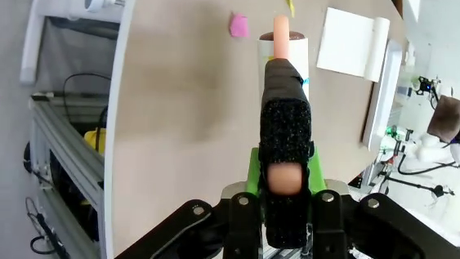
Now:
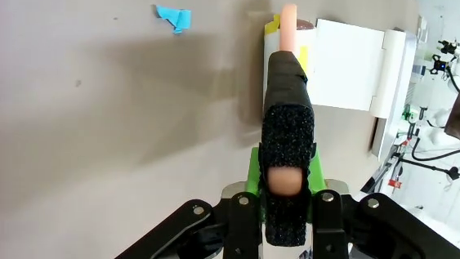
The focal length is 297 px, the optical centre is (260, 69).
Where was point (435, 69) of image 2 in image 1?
[420, 90]
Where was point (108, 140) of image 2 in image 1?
[212, 41]
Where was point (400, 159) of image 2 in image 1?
[386, 178]
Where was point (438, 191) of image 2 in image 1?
[424, 211]
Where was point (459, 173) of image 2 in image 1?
[444, 191]
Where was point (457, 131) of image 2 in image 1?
[438, 130]
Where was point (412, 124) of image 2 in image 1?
[398, 141]
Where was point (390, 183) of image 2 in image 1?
hidden
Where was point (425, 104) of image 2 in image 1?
[411, 127]
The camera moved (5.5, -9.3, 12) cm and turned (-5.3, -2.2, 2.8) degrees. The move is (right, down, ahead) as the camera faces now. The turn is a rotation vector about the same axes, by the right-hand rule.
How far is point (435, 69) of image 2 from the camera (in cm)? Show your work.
Match in image 1: (420, 90)
Lens distortion: too large to triangulate
Depth ≈ 197.5 cm
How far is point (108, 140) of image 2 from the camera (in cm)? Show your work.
Match in image 1: (212, 41)
Lens distortion: too large to triangulate
Depth ≈ 16.0 cm
